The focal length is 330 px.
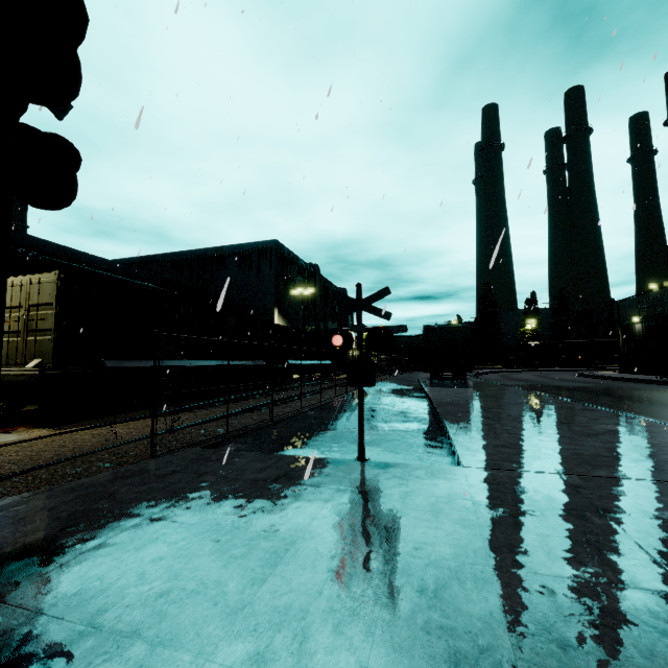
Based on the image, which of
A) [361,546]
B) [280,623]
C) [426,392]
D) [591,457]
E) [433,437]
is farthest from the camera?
[426,392]

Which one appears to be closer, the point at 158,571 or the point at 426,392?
the point at 158,571

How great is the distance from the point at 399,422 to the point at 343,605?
357 inches

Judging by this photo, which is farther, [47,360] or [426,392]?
[426,392]

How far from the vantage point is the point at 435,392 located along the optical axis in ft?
53.7

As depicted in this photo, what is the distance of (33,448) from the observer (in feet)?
19.6

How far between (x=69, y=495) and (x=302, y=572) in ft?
10.9

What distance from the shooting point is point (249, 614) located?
2.07 meters

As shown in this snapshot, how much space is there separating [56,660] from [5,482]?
3.76 metres

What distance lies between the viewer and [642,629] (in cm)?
192

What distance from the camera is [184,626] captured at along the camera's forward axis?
77.9 inches

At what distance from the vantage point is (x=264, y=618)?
6.68ft

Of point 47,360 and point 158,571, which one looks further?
point 47,360

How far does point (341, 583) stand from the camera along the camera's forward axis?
2.35m

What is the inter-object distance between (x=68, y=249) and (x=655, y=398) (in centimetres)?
3804

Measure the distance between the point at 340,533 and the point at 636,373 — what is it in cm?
4345

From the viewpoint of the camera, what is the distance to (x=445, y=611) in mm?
2080

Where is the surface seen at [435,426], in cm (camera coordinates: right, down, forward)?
(317, 288, 1040)

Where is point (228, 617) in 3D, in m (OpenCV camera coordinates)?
(-0.65, 1.74, 2.05)

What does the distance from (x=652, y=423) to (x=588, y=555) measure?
782 centimetres

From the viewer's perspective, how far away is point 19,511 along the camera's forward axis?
3.56m

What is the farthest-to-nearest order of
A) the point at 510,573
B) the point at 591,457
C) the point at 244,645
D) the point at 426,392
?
the point at 426,392
the point at 591,457
the point at 510,573
the point at 244,645

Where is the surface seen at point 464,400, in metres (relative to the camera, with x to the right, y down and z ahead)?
(5.17, 2.62, 13.18)
